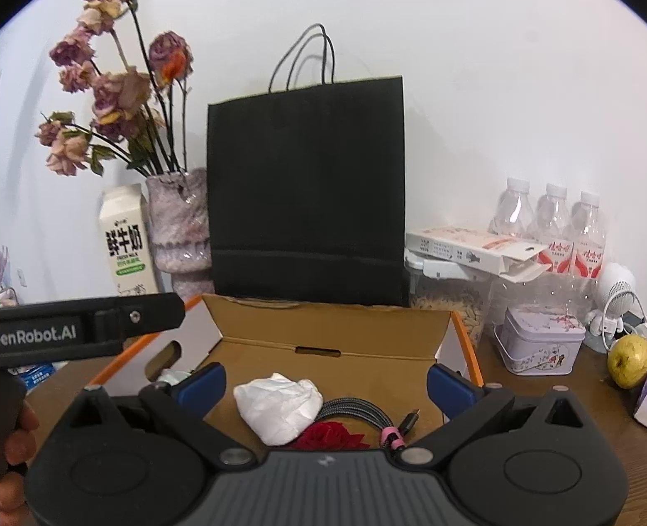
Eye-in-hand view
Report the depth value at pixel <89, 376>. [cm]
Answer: 31.4 centimetres or so.
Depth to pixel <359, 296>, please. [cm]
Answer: Maybe 35.2 centimetres.
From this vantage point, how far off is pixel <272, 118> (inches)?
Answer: Roughly 12.8 inches from the viewpoint.
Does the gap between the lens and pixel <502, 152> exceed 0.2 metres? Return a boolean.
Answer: True
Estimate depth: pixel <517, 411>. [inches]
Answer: That's 2.7 inches.
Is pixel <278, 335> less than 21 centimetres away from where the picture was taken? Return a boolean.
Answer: False
